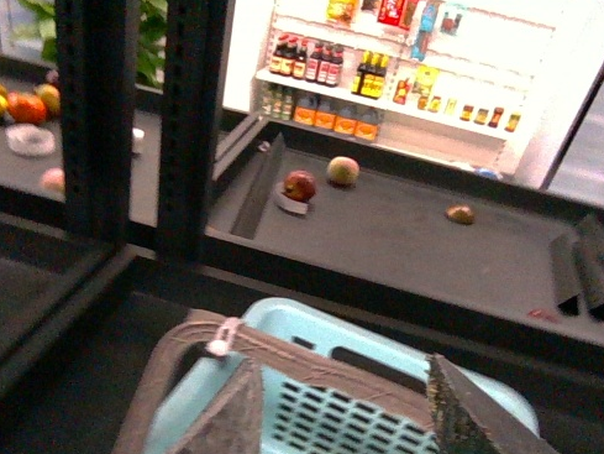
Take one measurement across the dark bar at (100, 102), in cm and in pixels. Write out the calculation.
True span: about 9.7 cm
Opposite edges: (62, 102), (134, 102)
Span in the image = 134 - 62 = 72 px
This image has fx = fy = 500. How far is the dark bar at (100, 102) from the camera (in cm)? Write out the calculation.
Depth = focal length * true span / span in the image = 500 * 9.7 / 72 = 67.4 cm
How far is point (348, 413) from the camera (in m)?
0.517
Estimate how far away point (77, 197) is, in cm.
75.8
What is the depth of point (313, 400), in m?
0.525
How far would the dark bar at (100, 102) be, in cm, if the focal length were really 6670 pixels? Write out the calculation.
Depth = focal length * true span / span in the image = 6670 * 9.7 / 72 = 898.6 cm
